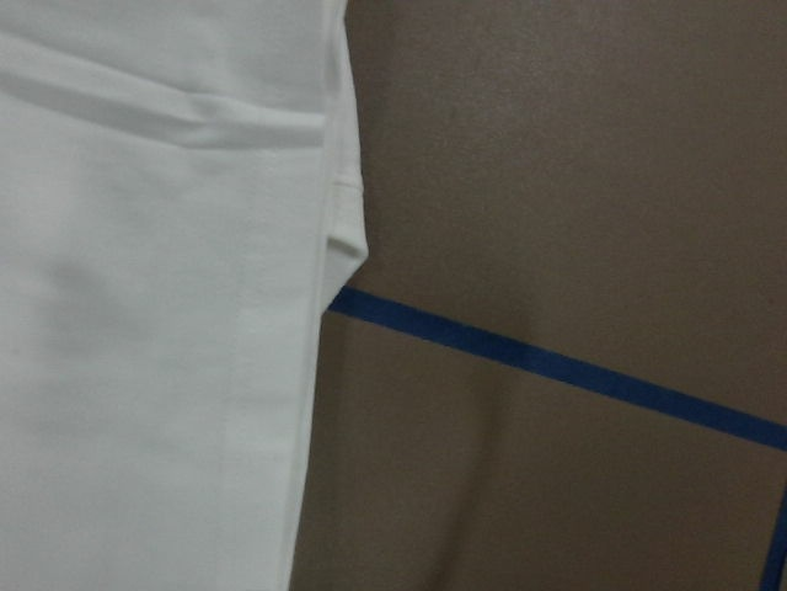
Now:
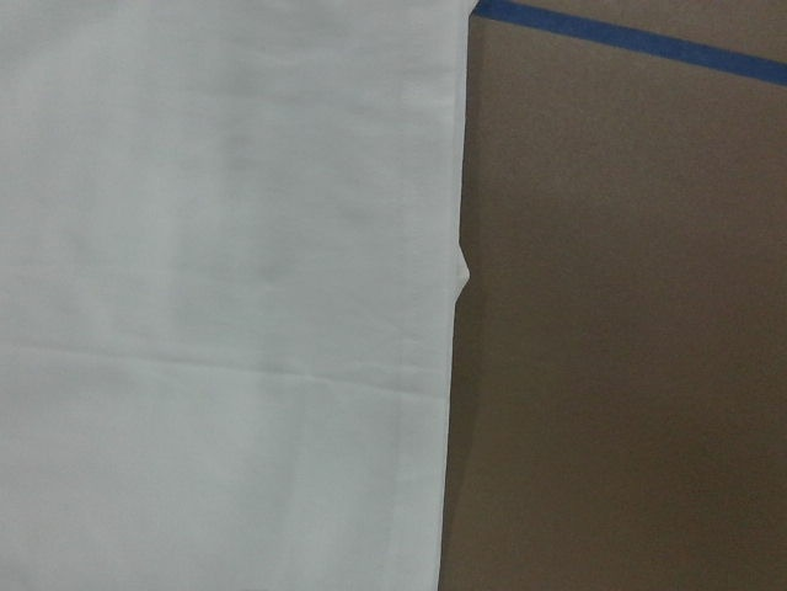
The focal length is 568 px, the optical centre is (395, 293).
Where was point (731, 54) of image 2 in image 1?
[630, 386]
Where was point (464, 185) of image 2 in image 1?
[298, 551]
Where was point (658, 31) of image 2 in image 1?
[552, 354]
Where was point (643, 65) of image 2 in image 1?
[532, 397]
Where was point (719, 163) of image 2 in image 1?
[609, 518]
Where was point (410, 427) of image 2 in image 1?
out of view
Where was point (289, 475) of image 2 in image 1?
out of view
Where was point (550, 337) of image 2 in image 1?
out of view
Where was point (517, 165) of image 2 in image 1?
[369, 524]
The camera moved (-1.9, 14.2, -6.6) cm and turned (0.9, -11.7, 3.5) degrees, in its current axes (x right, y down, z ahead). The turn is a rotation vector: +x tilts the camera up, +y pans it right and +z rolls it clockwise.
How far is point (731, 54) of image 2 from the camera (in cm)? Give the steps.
Same point in image 1: (630, 386)
Lens distortion: small
Corrected for the turn = (630, 386) rotated by (-0.9, 11.7, -3.5) degrees = (788, 387)
Shift in y = 387 − 54 = 333 px
Pixels from centre = 387 − 293 = 94 px
Depth = (focal length × move down − pixels from centre × move ahead) ÷ shift = (568 × 14.2 − 94 × (-6.6)) ÷ 333 = (8065.6 − (-620.4)) ÷ 333 = 8686 ÷ 333 = 26.1 cm
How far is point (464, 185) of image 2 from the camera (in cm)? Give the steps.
Same point in image 1: (298, 551)
Lens distortion: small
Corrected for the turn = (298, 551) rotated by (-0.9, 11.7, -3.5) degrees = (431, 561)
Shift in y = 561 − 185 = 376 px
Pixels from centre = 561 − 293 = 268 px
Depth = (focal length × move down − pixels from centre × move ahead) ÷ shift = (568 × 14.2 − 268 × (-6.6)) ÷ 376 = (8065.6 − (-1768.8)) ÷ 376 = 9834.4 ÷ 376 = 26.2 cm
